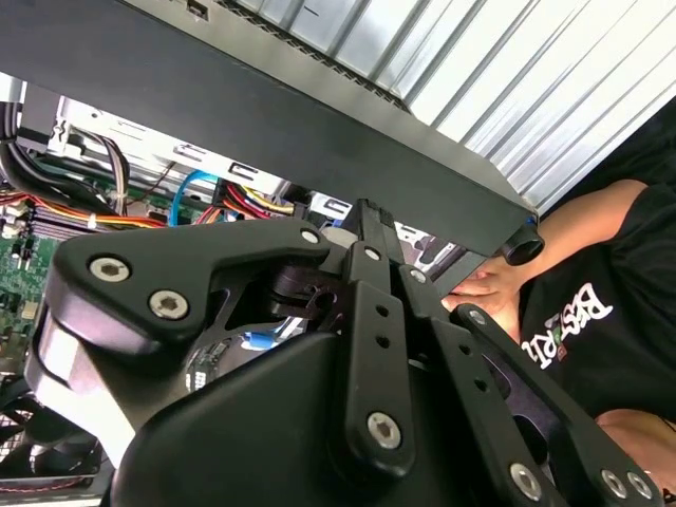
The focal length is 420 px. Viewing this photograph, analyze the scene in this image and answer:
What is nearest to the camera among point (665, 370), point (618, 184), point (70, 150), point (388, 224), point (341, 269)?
point (341, 269)

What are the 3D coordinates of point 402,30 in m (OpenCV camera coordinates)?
(0.050, -0.169, 0.316)

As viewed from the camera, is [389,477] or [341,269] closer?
[389,477]

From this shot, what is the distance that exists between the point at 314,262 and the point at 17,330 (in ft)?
1.483

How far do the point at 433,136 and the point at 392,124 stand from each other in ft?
0.118

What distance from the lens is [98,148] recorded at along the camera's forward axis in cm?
32.6

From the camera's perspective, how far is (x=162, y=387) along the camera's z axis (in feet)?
0.233

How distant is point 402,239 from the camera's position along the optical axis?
24.3 cm

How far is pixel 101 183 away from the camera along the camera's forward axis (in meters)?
0.337

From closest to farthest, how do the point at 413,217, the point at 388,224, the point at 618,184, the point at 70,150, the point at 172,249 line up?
the point at 172,249 < the point at 388,224 < the point at 413,217 < the point at 70,150 < the point at 618,184

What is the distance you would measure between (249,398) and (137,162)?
0.330m

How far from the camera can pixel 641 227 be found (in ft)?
1.992

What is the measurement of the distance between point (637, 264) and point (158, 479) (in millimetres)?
716

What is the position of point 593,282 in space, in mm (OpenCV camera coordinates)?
(394, 48, 637)

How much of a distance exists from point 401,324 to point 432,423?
21mm

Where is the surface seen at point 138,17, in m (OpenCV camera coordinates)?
(-0.058, -0.069, 0.121)

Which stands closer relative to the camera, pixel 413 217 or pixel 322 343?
pixel 322 343

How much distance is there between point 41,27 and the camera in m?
0.118

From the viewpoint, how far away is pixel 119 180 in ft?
0.914

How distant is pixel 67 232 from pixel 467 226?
32.4 cm

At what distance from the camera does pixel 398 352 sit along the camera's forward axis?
0.272 ft

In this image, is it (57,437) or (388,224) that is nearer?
(388,224)

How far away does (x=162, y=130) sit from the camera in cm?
14.7
